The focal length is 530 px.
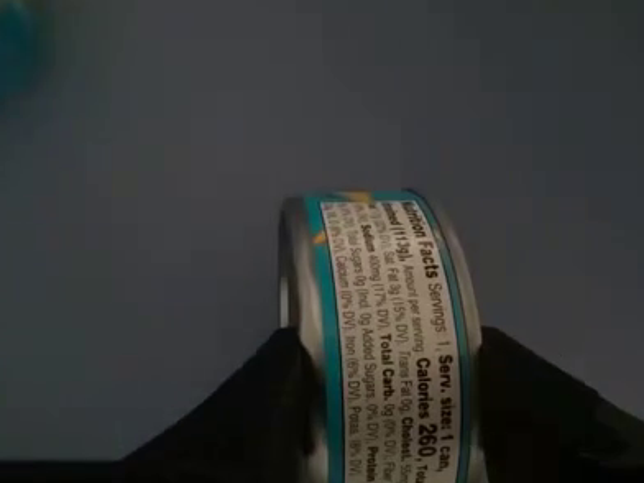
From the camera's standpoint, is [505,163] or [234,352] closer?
[234,352]

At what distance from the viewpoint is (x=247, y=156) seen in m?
0.210

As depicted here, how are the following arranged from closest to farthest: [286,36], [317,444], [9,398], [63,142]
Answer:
[317,444] < [9,398] < [63,142] < [286,36]

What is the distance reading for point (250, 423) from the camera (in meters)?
0.066

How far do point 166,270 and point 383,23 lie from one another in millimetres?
137

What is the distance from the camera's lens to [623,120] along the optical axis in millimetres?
230

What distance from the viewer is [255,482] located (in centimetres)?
6.2

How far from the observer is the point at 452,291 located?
0.099 m

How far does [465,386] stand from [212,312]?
121 millimetres

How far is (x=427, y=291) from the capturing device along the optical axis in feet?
0.321

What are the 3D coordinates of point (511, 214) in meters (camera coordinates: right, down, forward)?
(0.076, -0.011, 0.215)

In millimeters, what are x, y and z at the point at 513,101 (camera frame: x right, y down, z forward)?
(81, -59, 227)

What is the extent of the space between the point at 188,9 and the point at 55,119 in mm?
70

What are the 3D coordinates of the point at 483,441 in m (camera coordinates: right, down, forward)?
(0.027, 0.033, 0.086)

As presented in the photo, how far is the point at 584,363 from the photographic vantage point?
0.202 m

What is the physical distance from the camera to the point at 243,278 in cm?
19.8

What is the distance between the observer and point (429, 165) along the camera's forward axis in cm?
21.6

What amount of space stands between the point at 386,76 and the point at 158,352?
0.142 m

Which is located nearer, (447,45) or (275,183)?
(275,183)

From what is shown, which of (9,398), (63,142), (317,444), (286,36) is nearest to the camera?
(317,444)

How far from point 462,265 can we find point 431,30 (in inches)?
6.32

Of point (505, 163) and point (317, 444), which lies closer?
point (317, 444)
